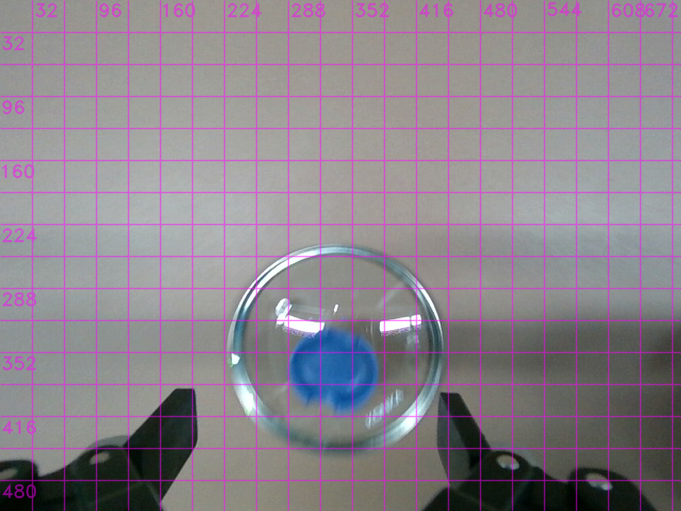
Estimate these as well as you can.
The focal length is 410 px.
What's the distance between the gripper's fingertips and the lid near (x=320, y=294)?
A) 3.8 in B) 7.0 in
B
